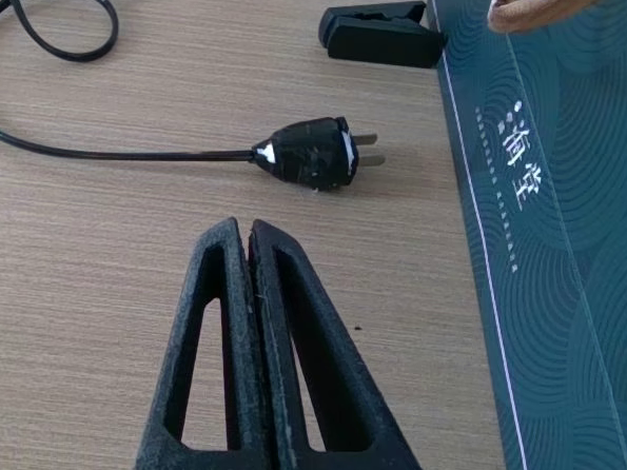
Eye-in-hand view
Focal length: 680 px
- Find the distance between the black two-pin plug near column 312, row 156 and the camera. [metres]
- Around 0.248 metres.
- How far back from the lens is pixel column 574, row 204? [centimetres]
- Around 21.0 centimetres.
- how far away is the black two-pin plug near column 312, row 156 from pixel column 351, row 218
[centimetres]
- Around 2.7 centimetres.
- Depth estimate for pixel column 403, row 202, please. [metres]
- Around 0.264 metres.
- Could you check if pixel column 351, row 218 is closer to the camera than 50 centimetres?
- Yes.
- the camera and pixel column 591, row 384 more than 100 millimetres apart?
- Yes.
